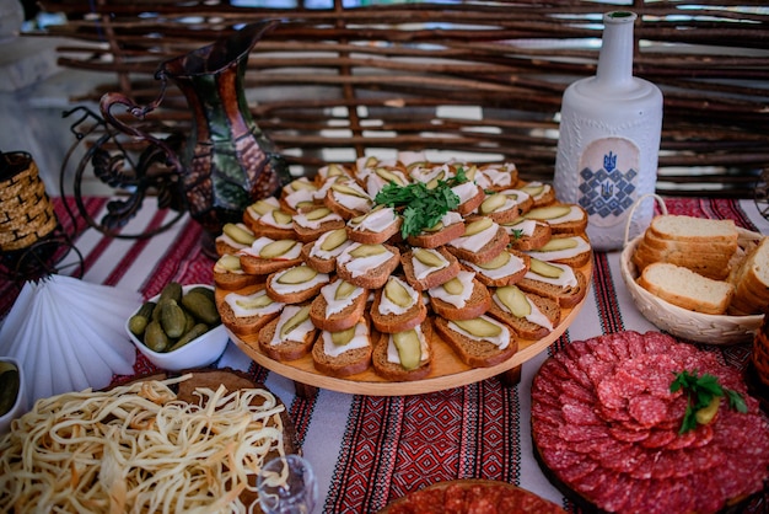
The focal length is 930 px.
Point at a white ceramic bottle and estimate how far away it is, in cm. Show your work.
Location: (611, 139)
Opposite edges: (606, 250), (616, 11)
Size in the image = sqrt((616 - 606)^2 + (250 - 11)^2) = 239 px
Actual size ≈ 30.0 cm
Distance from the camera = focal length * actual size / size in the image = 930 * 30.0 / 239 = 116.7 cm
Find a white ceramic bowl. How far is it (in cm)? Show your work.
Location: (188, 351)
Opposite edges: (139, 351), (229, 340)
Size in the image = sqrt((229 - 139)^2 + (351 - 340)^2) = 91 px
Actual size ≈ 10.5 cm
Distance from the camera = focal length * actual size / size in the image = 930 * 10.5 / 91 = 107.3 cm
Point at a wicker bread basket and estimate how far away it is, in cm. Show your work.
Location: (684, 316)
Opposite edges: (620, 264), (746, 342)
Size in the image = sqrt((746 - 620)^2 + (342 - 264)^2) = 148 px
Actual size ≈ 16.7 cm
Distance from the camera = focal length * actual size / size in the image = 930 * 16.7 / 148 = 104.9 cm
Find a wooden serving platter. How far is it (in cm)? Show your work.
Location: (434, 383)
Opposite edges: (246, 353), (570, 324)
Size in the image = sqrt((570 - 246)^2 + (353 - 324)^2) = 325 px
Actual size ≈ 34.2 cm
Distance from the camera = focal length * actual size / size in the image = 930 * 34.2 / 325 = 97.9 cm
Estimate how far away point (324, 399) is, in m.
1.066
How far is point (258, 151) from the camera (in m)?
1.241
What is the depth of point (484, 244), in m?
1.060
